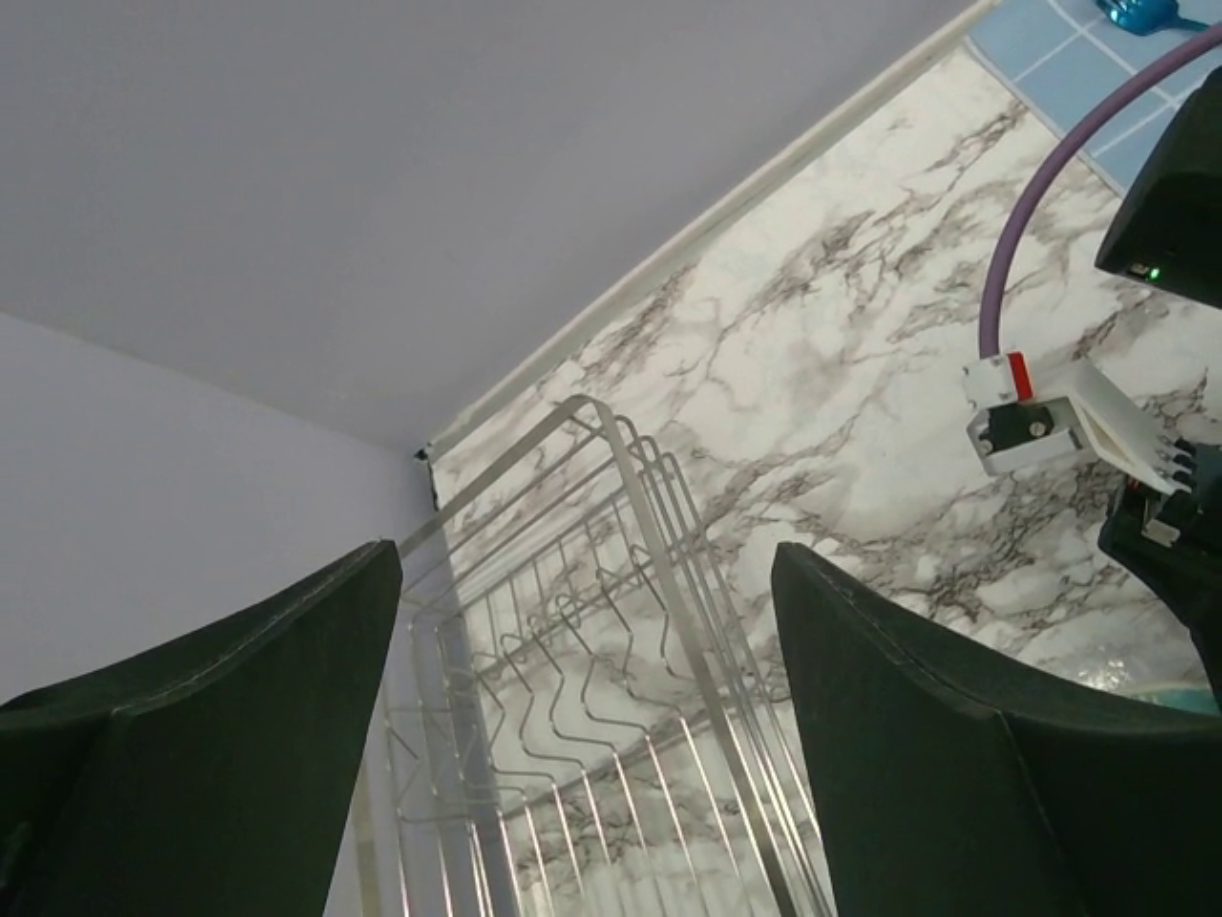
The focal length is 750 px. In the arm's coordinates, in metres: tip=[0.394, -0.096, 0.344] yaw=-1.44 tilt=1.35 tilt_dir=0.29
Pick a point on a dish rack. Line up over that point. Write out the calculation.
Dish rack: pixel (604, 765)
Spot straight below the gripper: (959, 708)
Gap right in the picture ≈ -0.235 m
Gap up in the picture ≈ -0.021 m
Picture right, in the arm's axes = (cos(yaw), sin(yaw)) = (cos(-1.44), sin(-1.44)) = (0.130, -0.991)
Picture up, in the arm's axes = (-sin(yaw), cos(yaw)) = (0.991, 0.130)
Move = gap right × picture right + gap up × picture up = -0.235 × (0.130, -0.991) + (-0.021) × (0.991, 0.130) = (-0.051, 0.230) m
Target = tip + move = (0.394, -0.096) + (-0.051, 0.230) = (0.343, 0.134) m
Length of the move = √((-0.051)² + 0.230²) = 0.236 m
Lined up before moving (within 0.02 m)? 0.236 ≥ 0.02, so no
